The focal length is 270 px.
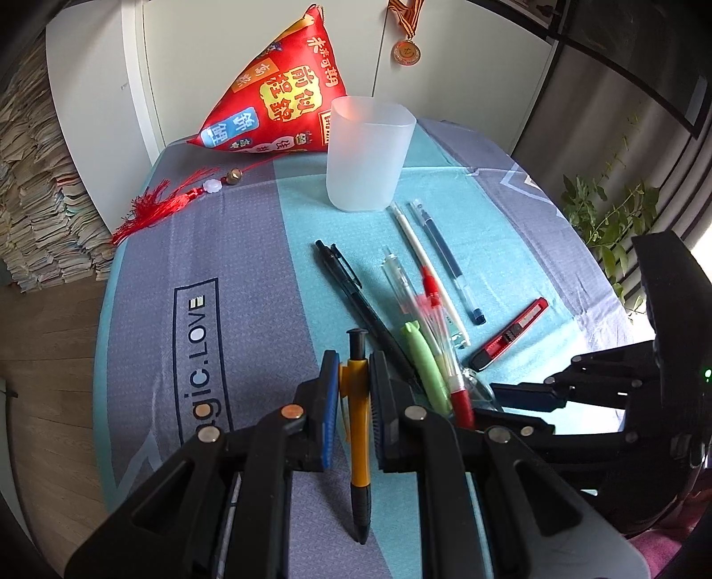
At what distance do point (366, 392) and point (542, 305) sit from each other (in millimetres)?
203

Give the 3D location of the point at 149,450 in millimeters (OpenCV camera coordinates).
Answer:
(-134, 103, 114)

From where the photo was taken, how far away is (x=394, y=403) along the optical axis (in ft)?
0.277

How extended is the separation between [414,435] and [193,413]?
141 millimetres

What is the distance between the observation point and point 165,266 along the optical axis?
0.630 ft

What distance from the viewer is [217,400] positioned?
14.6 centimetres

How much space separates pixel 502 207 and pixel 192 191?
1.185 ft

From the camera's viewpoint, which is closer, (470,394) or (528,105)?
(470,394)

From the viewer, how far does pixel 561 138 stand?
22.73 inches

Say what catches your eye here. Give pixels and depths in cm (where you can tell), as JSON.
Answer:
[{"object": "plant", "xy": [610, 214]}, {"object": "tassel", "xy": [169, 205], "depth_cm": 22.0}, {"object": "orange pen", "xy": [358, 428], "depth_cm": 11.2}, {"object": "red cushion", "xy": [276, 94], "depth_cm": 20.6}]

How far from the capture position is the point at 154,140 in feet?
1.445

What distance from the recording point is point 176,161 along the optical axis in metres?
0.279

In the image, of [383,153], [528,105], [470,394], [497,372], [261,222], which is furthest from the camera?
[528,105]

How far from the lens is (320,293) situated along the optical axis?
0.200m

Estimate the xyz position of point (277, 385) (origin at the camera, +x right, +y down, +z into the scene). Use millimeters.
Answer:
(-50, 59, 159)

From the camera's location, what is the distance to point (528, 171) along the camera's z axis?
751 mm

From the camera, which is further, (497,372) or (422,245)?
(422,245)

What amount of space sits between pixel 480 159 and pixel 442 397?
36.8 cm
